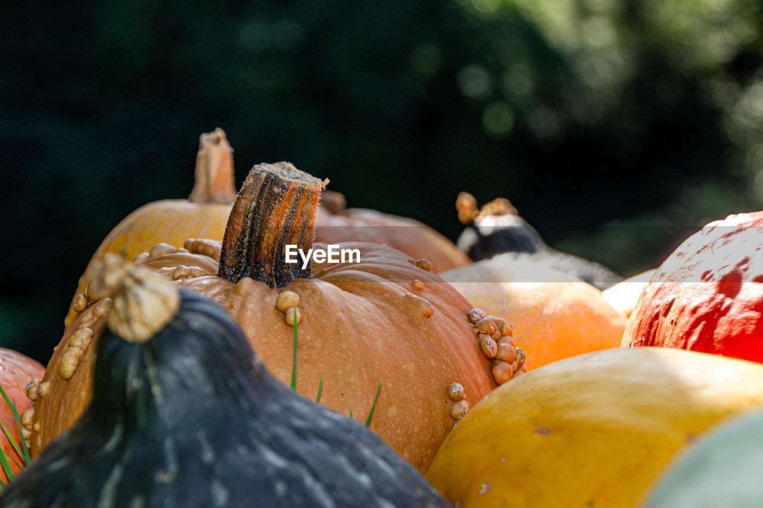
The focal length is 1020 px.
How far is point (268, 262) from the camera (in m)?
0.50
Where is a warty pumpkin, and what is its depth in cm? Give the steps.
Position in the image: (329, 319)
Edges: (93, 304), (509, 338)
Size in the image = sqrt((509 - 93)^2 + (338 - 304)^2) = 417 px
Actual size: about 19.8 cm
Depth = focal length * actual size / size in the image = 1020 * 19.8 / 417 = 48.4 cm
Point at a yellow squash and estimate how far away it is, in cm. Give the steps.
Position in the image: (172, 214)
Edges: (64, 320), (232, 165)
Size in the image = sqrt((232 - 64)^2 + (320 - 165)^2) = 229 px
Actual size: about 16.2 cm
Depth = focal length * actual size / size in the image = 1020 * 16.2 / 229 = 72.2 cm
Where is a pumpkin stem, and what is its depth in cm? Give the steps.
Position in the image: (271, 225)
Edges: (251, 277), (294, 167)
Size in the image = sqrt((294 - 251)^2 + (277 - 167)^2) = 118 px
Actual size: about 5.8 cm
Depth = focal length * actual size / size in the image = 1020 * 5.8 / 118 = 50.1 cm
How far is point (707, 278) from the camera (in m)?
0.48
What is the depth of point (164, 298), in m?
0.32
